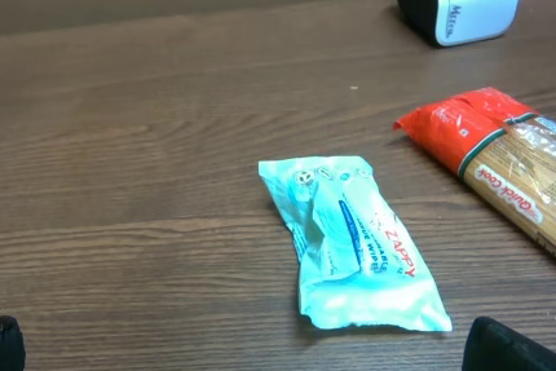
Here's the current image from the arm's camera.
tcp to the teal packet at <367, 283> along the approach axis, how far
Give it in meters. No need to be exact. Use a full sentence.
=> The approach-axis offset between the TCP and the teal packet at <367, 283> is 0.12 m.
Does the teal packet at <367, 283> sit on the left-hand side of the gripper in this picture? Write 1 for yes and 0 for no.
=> 0
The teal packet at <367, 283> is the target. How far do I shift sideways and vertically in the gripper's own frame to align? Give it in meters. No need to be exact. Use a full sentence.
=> The in-plane displacement from the gripper axis to the teal packet at <367, 283> amounts to 0.07 m to the right and 0.08 m down.
